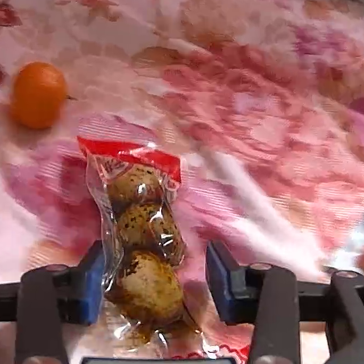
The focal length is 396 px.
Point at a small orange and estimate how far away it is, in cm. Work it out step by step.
Position in the image: (39, 94)
Edge pixels: (31, 129), (46, 63)
Size in pixels = sqrt((46 - 31)^2 + (129 - 63)^2) = 68 px
Real size ≈ 3.6 cm
Depth = focal length * real size / size in pixels = 396 * 3.6 / 68 = 21.0 cm
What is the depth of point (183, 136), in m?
0.233
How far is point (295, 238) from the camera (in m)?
0.192
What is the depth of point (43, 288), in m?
0.088
